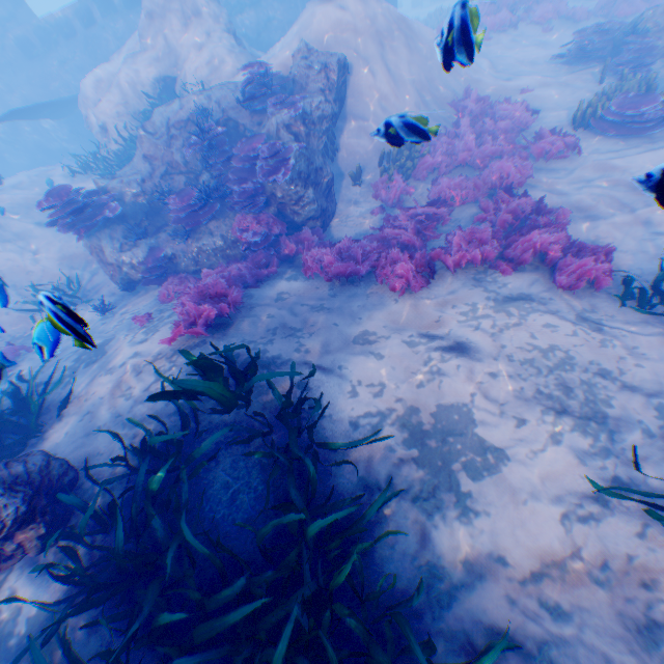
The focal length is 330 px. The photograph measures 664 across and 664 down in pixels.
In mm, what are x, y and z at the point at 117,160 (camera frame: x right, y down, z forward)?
(-8747, -7010, 13555)

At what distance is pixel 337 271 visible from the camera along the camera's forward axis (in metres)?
6.81

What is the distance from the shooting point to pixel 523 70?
12.7 metres

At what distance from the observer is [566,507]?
3701 mm

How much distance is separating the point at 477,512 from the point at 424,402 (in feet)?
4.80

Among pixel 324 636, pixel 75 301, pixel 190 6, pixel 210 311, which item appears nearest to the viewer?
pixel 324 636

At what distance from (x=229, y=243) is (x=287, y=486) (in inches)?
266

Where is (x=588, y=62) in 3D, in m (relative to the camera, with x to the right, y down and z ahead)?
(9.36, -9.81, 12.10)

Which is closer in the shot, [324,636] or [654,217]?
[324,636]

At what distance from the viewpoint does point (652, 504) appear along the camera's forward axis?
3.55 meters

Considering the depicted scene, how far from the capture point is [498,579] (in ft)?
11.3

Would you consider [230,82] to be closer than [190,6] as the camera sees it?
Yes

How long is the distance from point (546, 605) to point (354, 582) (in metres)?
1.91

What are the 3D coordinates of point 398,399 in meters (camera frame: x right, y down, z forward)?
(0.97, 0.99, 4.82)

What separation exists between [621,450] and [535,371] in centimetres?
127

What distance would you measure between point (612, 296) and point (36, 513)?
842 cm

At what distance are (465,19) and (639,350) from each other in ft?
16.0

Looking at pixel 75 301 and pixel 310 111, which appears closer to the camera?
pixel 310 111

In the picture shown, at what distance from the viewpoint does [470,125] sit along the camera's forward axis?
438 inches

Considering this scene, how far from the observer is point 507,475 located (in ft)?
13.2

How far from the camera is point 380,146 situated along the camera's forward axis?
10.5 m

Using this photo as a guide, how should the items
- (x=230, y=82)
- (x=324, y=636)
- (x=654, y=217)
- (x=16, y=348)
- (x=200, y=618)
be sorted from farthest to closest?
(x=230, y=82) > (x=16, y=348) > (x=654, y=217) > (x=200, y=618) > (x=324, y=636)

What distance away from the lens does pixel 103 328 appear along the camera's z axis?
8.45m
